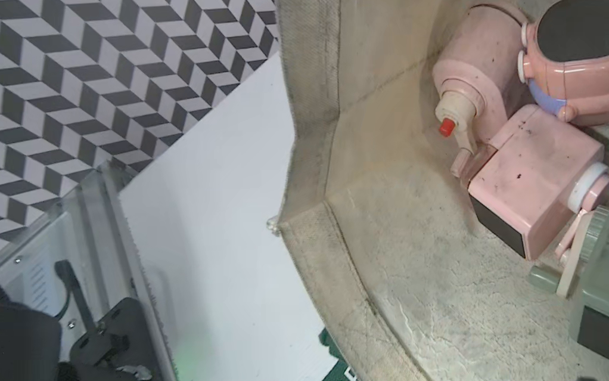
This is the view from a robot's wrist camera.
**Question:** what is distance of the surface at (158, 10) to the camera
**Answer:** 494 mm.

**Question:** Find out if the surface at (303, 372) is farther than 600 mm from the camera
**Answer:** No.

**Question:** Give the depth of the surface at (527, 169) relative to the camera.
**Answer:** 204 mm.

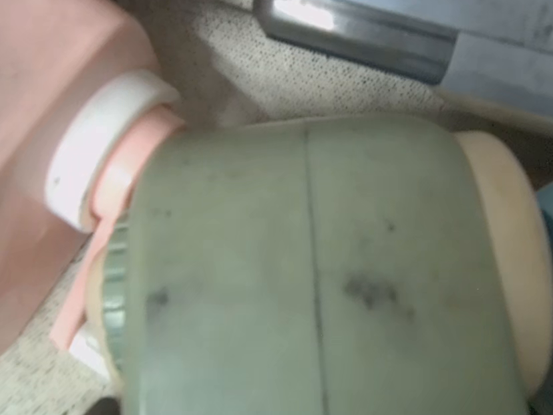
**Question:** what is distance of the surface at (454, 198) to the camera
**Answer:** 73 mm.

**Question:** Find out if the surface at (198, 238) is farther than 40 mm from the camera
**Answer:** Yes.

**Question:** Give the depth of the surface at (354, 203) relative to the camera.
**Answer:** 71 mm.

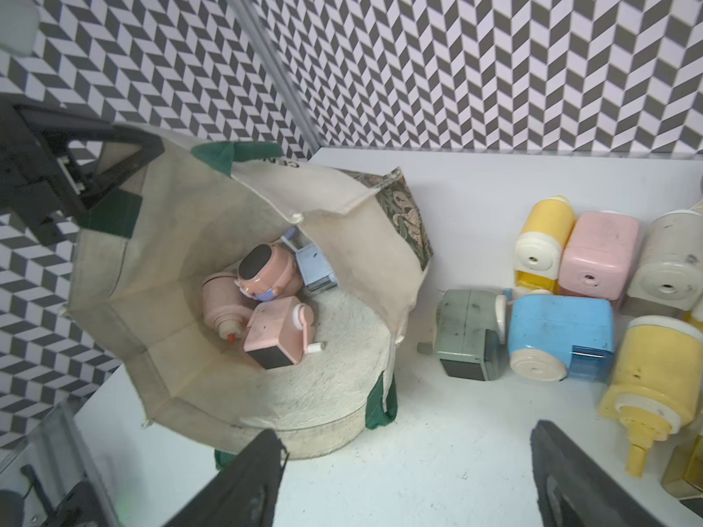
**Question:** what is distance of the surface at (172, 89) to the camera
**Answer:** 590 mm.

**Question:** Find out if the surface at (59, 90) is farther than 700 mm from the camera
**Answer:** No.

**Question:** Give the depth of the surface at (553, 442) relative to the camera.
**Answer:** 74 mm.

